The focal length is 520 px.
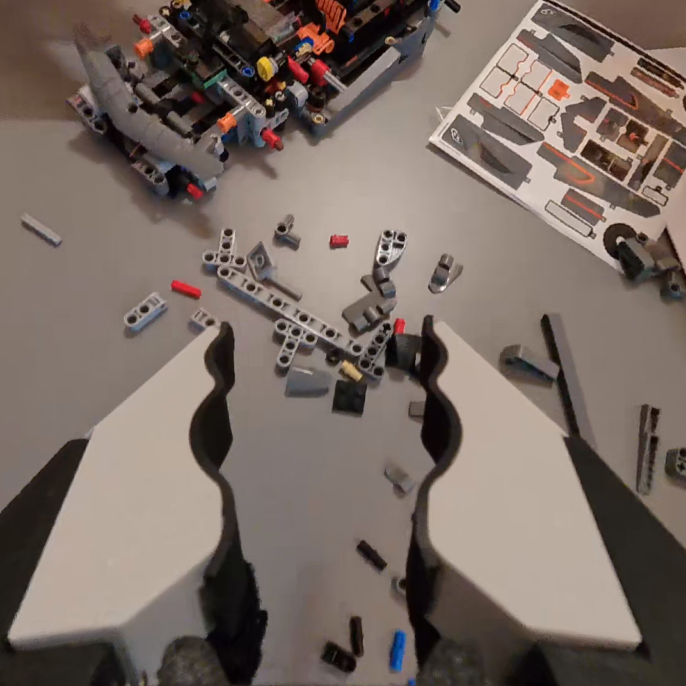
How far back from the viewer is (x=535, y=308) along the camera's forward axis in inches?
11.94

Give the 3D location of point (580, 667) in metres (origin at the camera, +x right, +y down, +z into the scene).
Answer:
(0.027, 0.037, 0.057)

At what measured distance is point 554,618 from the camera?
0.204ft

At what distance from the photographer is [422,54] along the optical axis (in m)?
0.350

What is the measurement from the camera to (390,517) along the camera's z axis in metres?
0.253

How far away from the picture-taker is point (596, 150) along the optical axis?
34.4cm

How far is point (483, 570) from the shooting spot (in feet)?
0.222

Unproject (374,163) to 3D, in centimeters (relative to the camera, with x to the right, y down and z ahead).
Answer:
(1.8, -10.6, 31.8)

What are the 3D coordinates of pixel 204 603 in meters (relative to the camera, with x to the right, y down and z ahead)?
(-0.019, 0.036, 0.067)

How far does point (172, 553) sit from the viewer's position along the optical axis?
0.068 metres

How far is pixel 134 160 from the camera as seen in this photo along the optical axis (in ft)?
0.959

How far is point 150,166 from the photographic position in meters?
0.274
